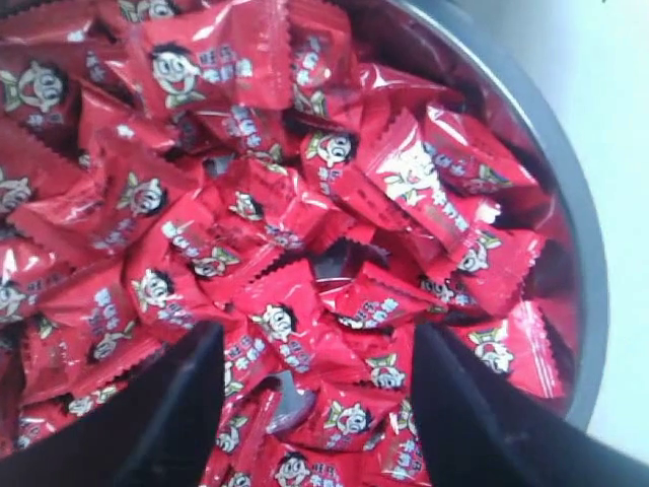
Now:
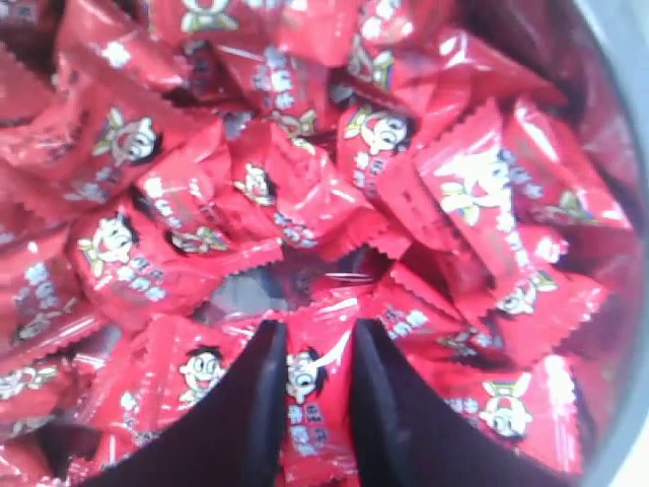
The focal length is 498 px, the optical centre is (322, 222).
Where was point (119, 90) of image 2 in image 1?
[134, 158]
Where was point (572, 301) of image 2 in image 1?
[518, 252]
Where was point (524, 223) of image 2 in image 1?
[463, 197]
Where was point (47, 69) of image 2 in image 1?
[75, 154]
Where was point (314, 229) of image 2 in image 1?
[298, 233]
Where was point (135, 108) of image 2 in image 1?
[147, 170]
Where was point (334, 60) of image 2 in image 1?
[281, 104]
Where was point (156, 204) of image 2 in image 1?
[174, 241]
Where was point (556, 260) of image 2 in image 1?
[493, 220]
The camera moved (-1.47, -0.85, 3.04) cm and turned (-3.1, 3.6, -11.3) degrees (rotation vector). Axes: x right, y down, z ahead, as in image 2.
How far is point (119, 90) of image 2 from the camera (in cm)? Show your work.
In image 1: (134, 158)
Lens distortion: small
Corrected for the turn = (134, 158) rotated by (3.1, -3.6, 11.3) degrees = (115, 88)
Shift in x = 115 - 119 = -4 px, too small to triangulate
Depth by eye ≈ 10.3 cm
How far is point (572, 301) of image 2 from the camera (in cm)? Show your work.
In image 1: (518, 252)
Lens distortion: small
Corrected for the turn = (518, 252) rotated by (3.1, -3.6, 11.3) degrees = (475, 259)
Shift in x = 475 - 572 = -97 px
Pixels from centre = 475 - 322 = 153 px
Depth = (focal length · move right - pixels from centre · move ahead) / shift = (498 · (-1.47) - 153 · 3.04) / (-97) = (-732.06 - 465.12) / (-97) = -1197.18 / (-97) = 12.3 cm
